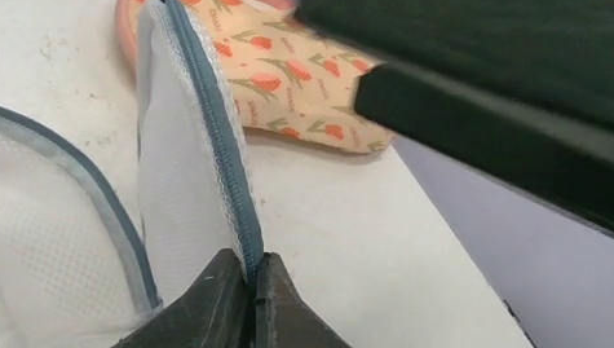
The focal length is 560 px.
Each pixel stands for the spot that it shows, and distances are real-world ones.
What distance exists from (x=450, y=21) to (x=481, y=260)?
24.62 inches

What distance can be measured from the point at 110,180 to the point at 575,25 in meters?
0.374

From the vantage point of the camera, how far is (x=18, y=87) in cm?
39.9

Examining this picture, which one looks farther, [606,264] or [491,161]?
[606,264]

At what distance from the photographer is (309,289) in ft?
1.485

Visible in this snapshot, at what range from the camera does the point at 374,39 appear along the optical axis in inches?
2.85

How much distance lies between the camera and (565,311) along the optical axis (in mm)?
612

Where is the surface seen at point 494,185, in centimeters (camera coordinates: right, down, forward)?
(20.6, 1.4, 63.2)

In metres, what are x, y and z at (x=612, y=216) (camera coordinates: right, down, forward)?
(0.077, 0.011, 0.145)

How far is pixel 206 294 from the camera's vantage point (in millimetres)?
106

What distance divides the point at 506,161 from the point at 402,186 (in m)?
0.464

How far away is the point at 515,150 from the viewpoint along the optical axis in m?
0.149

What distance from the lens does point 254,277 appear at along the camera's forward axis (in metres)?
0.130

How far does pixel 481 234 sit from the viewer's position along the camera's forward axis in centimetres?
65.1

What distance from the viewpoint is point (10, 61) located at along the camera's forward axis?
0.408 metres

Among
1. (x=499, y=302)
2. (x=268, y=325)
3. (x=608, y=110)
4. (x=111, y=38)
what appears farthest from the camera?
(x=499, y=302)

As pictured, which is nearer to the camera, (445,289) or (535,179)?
(535,179)

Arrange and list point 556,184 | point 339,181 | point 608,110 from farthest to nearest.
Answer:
point 339,181 → point 556,184 → point 608,110

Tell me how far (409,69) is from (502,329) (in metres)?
0.556

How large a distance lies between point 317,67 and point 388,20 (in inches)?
19.26

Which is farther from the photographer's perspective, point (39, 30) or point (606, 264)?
point (606, 264)

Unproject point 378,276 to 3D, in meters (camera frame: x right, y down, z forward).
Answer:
(0.063, 0.093, 0.508)

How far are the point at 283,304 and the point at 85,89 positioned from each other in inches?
15.15
